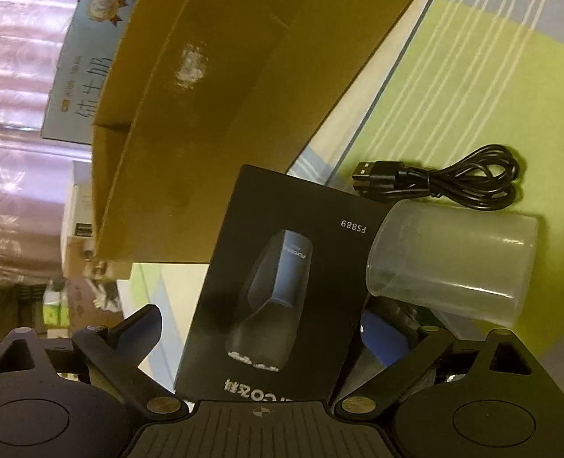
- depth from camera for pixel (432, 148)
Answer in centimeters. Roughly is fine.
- 16cm
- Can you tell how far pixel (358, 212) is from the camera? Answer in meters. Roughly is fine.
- 0.16m
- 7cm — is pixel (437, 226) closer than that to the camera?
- No
